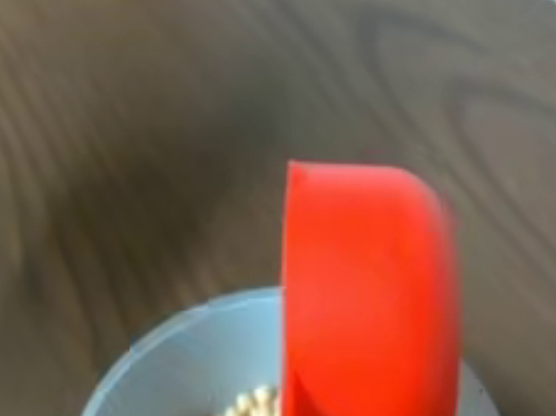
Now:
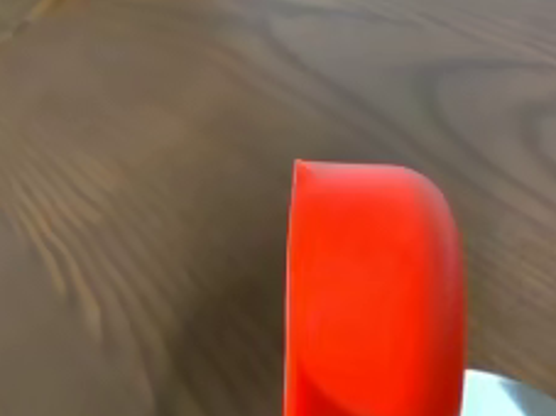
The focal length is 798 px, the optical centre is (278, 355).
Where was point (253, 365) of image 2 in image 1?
[136, 251]
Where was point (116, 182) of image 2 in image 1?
[20, 18]
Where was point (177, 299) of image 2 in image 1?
[66, 162]
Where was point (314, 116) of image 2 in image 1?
[250, 21]
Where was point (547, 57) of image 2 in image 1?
[486, 41]
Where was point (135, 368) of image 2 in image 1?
[6, 219]
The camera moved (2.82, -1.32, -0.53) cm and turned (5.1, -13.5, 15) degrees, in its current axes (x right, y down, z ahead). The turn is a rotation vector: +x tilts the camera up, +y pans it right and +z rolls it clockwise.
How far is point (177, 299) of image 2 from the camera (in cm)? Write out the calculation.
In image 1: (66, 162)
Lens distortion: small
Corrected for the turn = (66, 162) rotated by (-5.1, 13.5, -15) degrees = (227, 275)
Shift in x = 227 - 177 = 50 px
Pixels from centre = 227 - 278 = -51 px
Depth = (focal length * move right - pixels from centre * move ahead) / shift = (798 * 2.82 - (-51) * (-0.53)) / 50 = (2250.36 - 27.03) / 50 = 2223.33 / 50 = 44.5 cm
